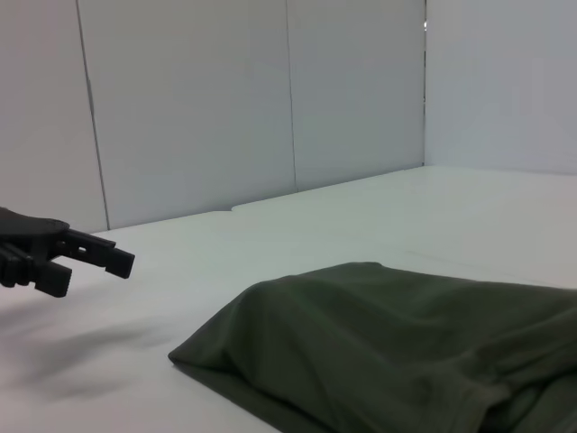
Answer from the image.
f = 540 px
### Which one is less deep in the scene, pixel (201, 299) or pixel (233, 96)?
pixel (201, 299)

### Can you measure pixel (201, 299) to pixel (480, 173)? In centimetres, please. Leave out the unit.
80.7

### Which one is farther, camera-wise: pixel (152, 78) or pixel (270, 317)?
pixel (152, 78)

